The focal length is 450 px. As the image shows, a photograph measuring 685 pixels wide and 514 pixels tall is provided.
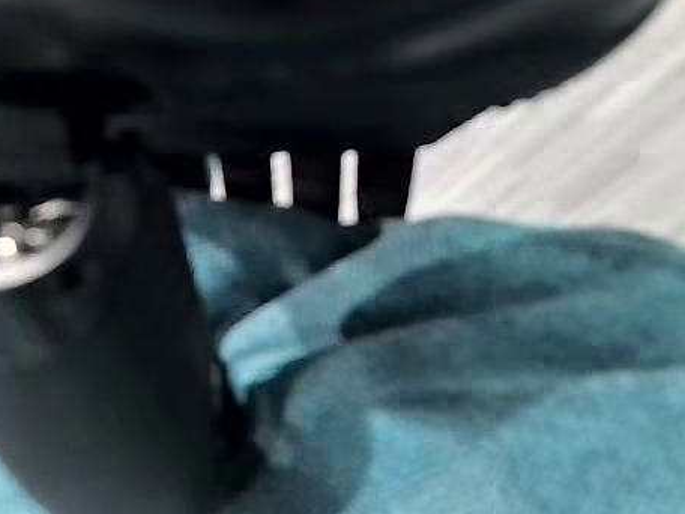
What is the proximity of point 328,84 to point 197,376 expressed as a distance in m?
0.048

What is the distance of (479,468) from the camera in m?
0.076

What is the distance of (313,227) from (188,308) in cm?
4.4

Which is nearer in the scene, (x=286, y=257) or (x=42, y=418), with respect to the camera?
(x=42, y=418)

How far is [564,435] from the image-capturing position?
7.5 cm

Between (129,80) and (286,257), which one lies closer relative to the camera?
(129,80)

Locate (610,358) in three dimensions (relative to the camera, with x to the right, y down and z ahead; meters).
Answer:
(0.043, 0.016, 0.079)

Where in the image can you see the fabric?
[499, 406]

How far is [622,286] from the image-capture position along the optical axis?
0.084 metres

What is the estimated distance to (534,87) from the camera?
7.0 centimetres

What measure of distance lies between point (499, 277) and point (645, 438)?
32 millimetres

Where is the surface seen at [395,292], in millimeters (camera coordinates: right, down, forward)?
(10, 7, 92)

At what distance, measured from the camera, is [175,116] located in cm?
6.5

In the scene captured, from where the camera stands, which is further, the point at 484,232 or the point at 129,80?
the point at 484,232

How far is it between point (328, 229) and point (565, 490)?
0.064 metres

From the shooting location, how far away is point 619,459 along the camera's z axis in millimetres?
72

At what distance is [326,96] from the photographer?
0.064m

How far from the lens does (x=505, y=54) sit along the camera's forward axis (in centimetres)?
6.1
